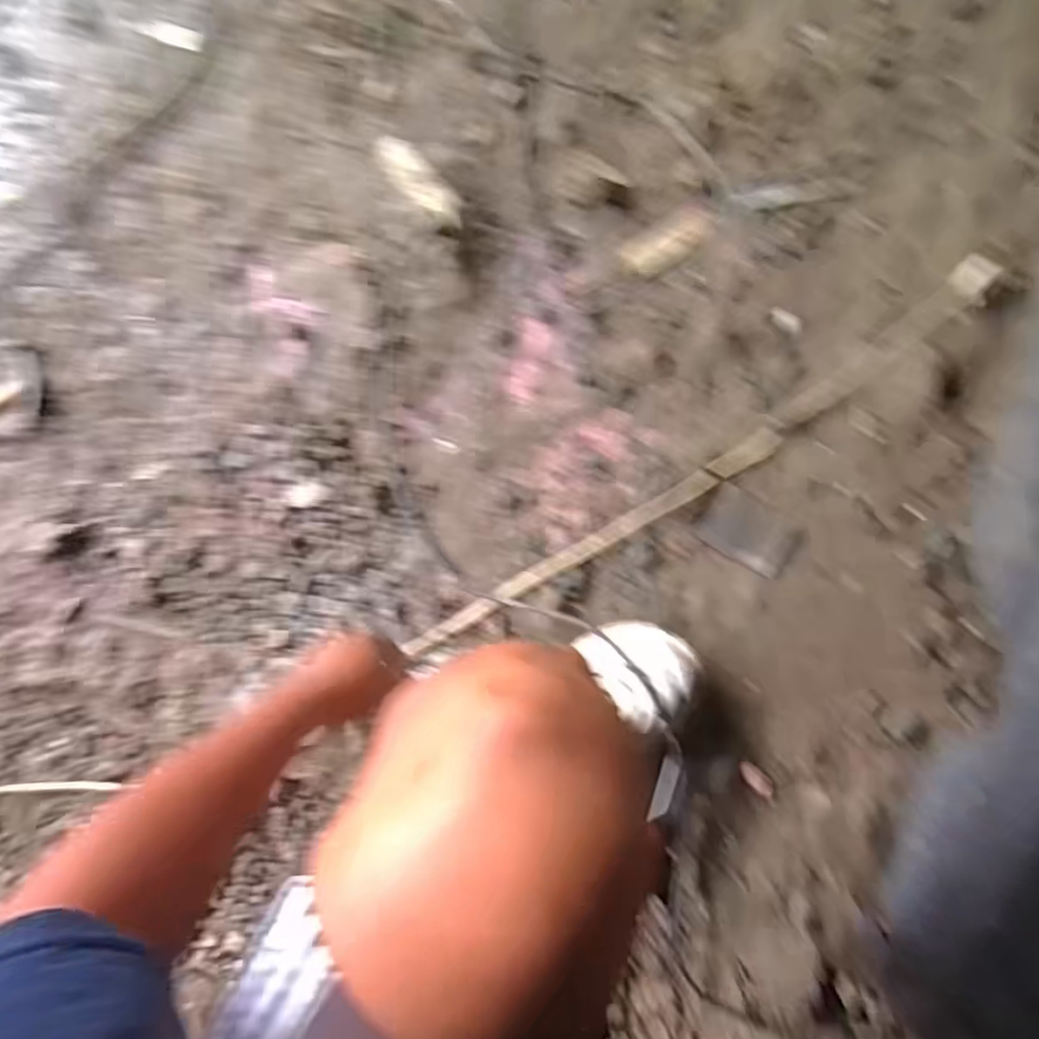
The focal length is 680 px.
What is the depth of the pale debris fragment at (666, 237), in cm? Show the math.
Edge pixels: (625, 269), (714, 213)
Physical size ≈ 12.6 cm
Size in the image = √((714 - 625)² + (269 - 213)²) = 105 px
Depth = focal length · physical size / size in the image = 680 · 12.6 / 105 = 81.6 cm
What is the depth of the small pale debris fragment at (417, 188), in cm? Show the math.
Edge pixels: (377, 138), (460, 229)
Physical size ≈ 15.0 cm
Size in the image = √((460 - 377)² + (229 - 138)²) = 123 px
Depth = focal length · physical size / size in the image = 680 · 15.0 / 123 = 82.9 cm
